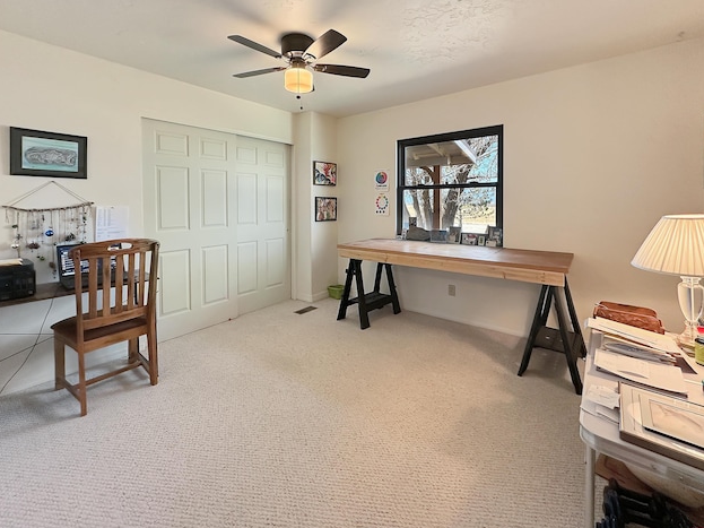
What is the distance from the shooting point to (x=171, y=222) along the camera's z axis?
11.0ft

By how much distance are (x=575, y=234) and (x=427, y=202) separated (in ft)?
4.92

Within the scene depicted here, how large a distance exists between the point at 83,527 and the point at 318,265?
11.0 feet

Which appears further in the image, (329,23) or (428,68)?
(428,68)

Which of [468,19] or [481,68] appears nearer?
[468,19]

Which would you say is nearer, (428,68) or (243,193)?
(428,68)

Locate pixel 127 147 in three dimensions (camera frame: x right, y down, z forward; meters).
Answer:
(-1.79, -0.93, 2.94)

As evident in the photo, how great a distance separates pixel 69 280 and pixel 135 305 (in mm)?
471

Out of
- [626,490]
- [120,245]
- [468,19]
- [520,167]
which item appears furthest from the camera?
[520,167]

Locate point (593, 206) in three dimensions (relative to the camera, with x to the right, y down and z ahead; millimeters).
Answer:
(1950, -464, 2949)

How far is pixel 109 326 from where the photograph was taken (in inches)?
91.9

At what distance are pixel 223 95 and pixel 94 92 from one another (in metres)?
1.13

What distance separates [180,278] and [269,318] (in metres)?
0.98

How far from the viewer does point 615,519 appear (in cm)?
130

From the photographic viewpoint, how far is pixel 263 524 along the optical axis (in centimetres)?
143

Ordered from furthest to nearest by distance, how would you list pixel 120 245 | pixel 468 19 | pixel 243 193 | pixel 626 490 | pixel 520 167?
pixel 243 193 > pixel 520 167 > pixel 120 245 > pixel 468 19 > pixel 626 490

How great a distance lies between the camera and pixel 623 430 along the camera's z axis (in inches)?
38.0

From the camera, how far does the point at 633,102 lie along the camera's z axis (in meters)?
2.71

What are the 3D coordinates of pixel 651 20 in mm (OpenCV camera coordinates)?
(1812, -1470, 2206)

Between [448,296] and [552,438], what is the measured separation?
79.5 inches

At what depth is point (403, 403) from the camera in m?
2.29

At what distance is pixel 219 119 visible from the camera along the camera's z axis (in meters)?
3.58

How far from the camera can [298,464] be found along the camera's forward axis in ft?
5.76
